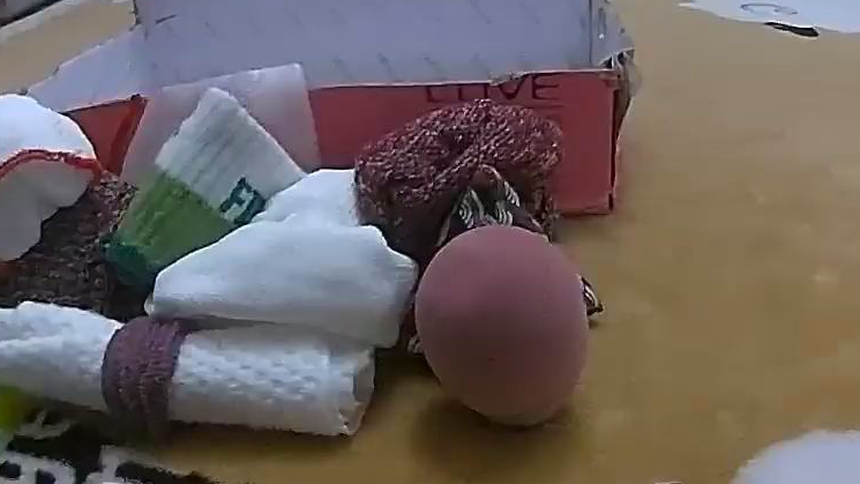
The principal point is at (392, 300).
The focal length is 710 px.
Q: xyz of the dusty pink ball relative to the camera, in cm, axes x right, y down, z forward.
A: (2.1, 0.3, 14.5)
